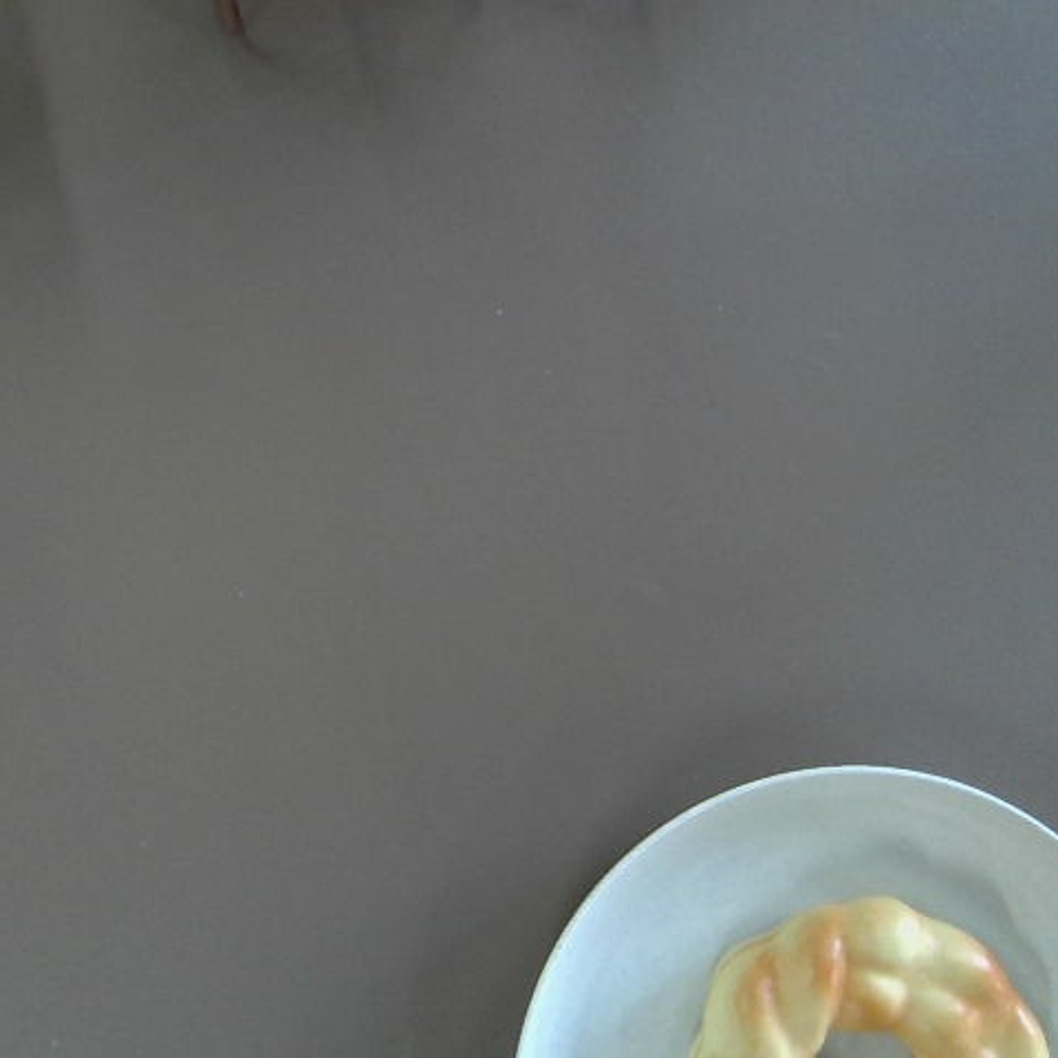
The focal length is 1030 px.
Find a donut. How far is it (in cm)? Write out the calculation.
Position in the image: (867, 964)
Edges: (713, 977), (1008, 977)
Apparent span = 1008 - 713 = 295 px
Physical span ≈ 6.9 cm
Depth = focal length × physical span / apparent span = 1030 × 6.9 / 295 = 24.1 cm
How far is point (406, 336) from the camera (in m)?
0.260
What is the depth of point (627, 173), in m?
0.269
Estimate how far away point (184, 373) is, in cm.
25.5
